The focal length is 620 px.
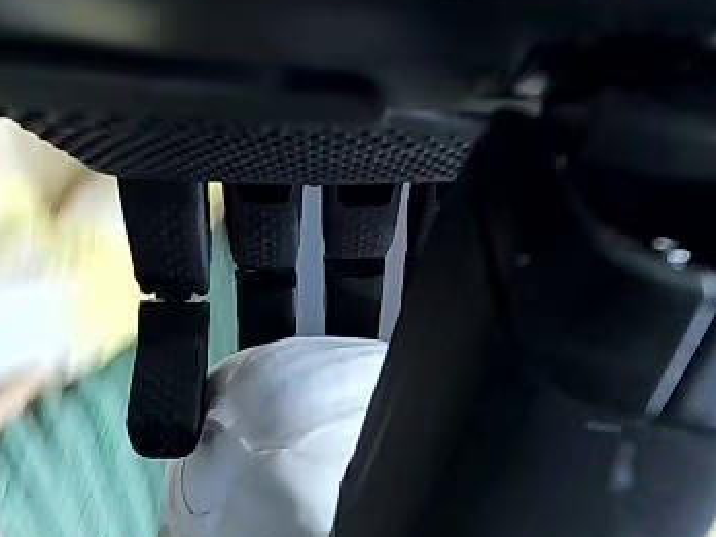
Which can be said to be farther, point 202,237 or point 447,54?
point 202,237

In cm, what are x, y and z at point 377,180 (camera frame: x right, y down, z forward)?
(0.3, -1.2, 9.1)

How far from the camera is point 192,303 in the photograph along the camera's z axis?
5.73 inches

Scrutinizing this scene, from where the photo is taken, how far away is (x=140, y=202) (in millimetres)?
130

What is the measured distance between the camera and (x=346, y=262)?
0.16 metres

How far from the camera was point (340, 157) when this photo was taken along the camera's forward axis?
0.08 metres

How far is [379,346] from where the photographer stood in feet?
0.49

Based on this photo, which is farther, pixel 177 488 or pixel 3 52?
pixel 177 488

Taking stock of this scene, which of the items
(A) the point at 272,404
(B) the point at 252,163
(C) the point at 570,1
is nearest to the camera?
(C) the point at 570,1

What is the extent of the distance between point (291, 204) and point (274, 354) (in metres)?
0.04

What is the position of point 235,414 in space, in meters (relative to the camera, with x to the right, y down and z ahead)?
(-0.027, 0.032, 0.132)

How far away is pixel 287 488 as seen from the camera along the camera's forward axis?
120mm

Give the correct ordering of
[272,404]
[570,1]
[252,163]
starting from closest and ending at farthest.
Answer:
1. [570,1]
2. [252,163]
3. [272,404]

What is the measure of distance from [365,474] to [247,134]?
0.136ft

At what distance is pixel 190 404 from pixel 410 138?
8.3cm

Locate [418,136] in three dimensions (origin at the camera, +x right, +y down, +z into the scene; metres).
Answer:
(0.007, -0.015, 0.076)

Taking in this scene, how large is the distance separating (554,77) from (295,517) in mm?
96

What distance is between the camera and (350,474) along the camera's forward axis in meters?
0.07

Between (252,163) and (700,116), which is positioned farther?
(252,163)

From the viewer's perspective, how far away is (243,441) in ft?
0.42

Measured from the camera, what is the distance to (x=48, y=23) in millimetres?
50

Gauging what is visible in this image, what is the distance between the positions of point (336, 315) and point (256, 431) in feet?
0.17

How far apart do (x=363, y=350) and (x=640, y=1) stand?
110 millimetres
